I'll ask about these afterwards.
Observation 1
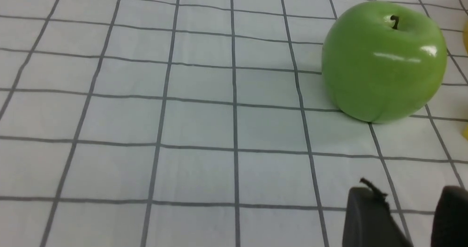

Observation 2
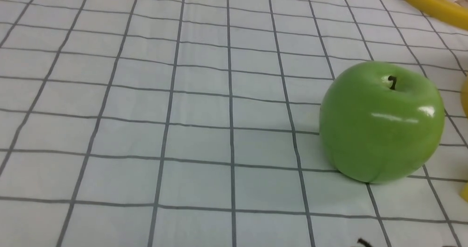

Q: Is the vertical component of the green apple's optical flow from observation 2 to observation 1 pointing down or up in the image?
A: Up.
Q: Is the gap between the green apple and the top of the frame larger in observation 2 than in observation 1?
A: Yes.
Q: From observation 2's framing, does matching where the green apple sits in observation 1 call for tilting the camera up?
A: No.
